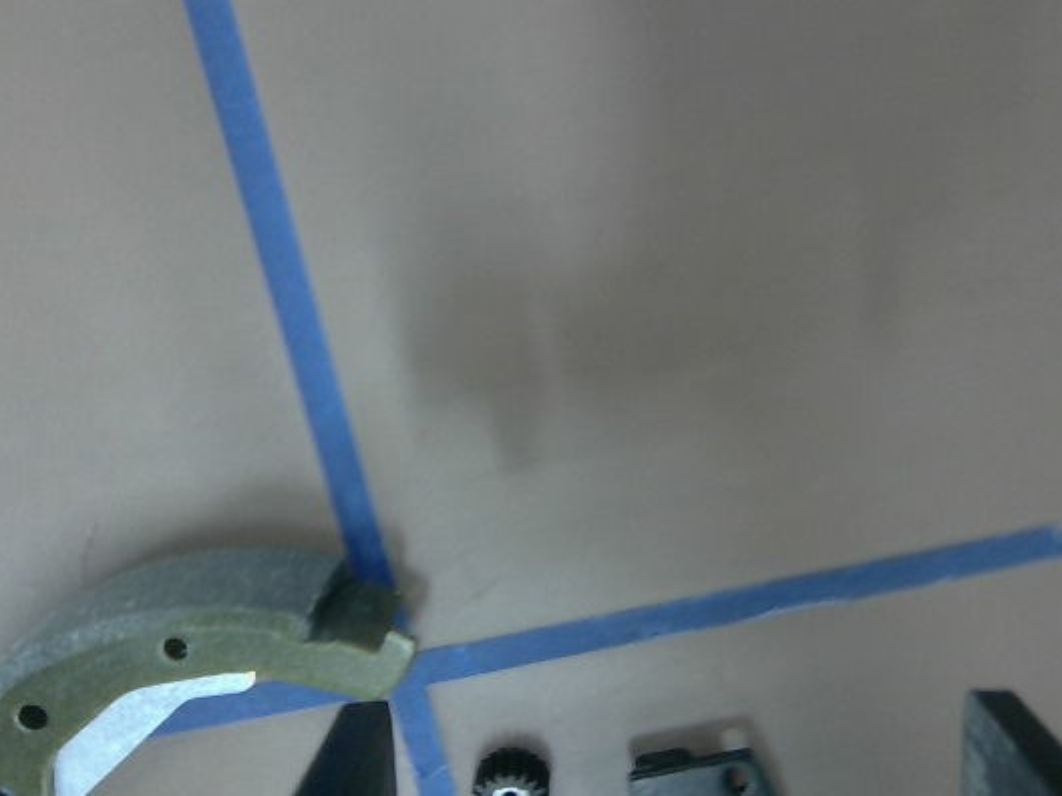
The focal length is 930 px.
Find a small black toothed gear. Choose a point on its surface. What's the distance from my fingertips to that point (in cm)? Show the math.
Where the fingertips would meet: pixel (670, 715), depth ≈ 16.0 cm
Small black toothed gear: pixel (509, 784), depth ≈ 24.8 cm
Ahead = object depth - fingertip depth = 24.8 - 16.0 = 8.8 cm
Right of the fingertips ≈ -3.6 cm
Down from the fingertips ≈ 5.1 cm
Distance = √(ahead² + right² + down²) = √(8.8² + (-3.6)² + 5.1²) = 10.8 cm
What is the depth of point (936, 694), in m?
0.255
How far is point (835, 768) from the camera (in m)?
0.260
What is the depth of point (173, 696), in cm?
23.0
